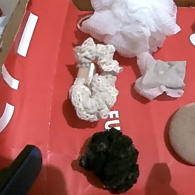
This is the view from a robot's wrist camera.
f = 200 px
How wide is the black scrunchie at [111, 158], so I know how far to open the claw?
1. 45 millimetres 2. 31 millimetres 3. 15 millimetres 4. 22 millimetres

1. 45 millimetres

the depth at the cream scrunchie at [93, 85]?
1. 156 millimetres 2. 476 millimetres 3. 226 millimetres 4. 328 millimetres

1. 156 millimetres

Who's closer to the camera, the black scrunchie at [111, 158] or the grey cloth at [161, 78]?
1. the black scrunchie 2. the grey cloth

1. the black scrunchie

